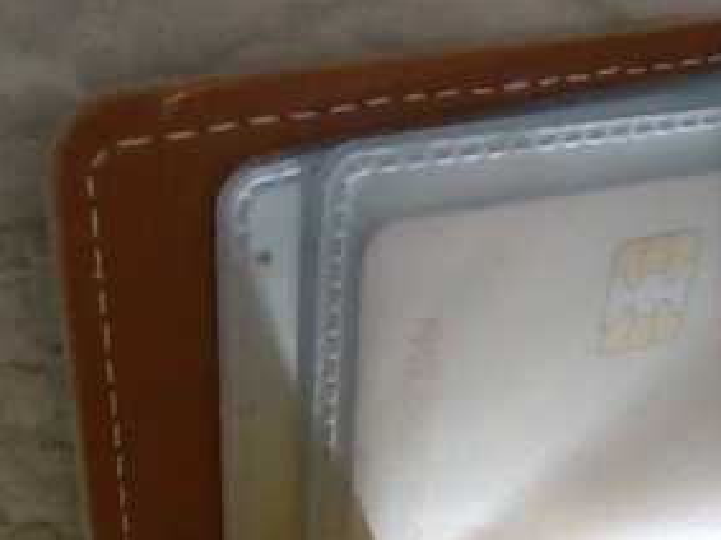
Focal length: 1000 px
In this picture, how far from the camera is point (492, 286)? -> That's 81 millimetres.
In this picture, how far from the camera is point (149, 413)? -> That's 77 millimetres.
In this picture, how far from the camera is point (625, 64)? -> That's 83 millimetres.
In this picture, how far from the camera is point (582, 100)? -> That's 81 millimetres.
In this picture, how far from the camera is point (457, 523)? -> That's 91 millimetres.
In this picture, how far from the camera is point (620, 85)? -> That's 83 millimetres.
